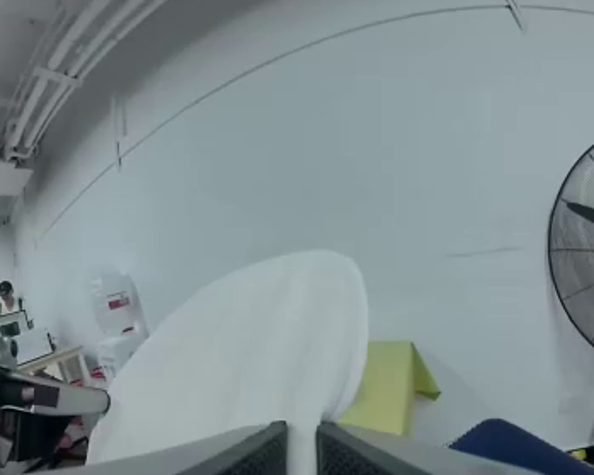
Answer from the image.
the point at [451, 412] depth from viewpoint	36.0 in
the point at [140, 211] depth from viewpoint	71.8 in
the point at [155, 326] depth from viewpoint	69.8 in
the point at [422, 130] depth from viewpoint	41.4 in
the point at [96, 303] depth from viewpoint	66.5 in
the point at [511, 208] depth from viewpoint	35.0 in
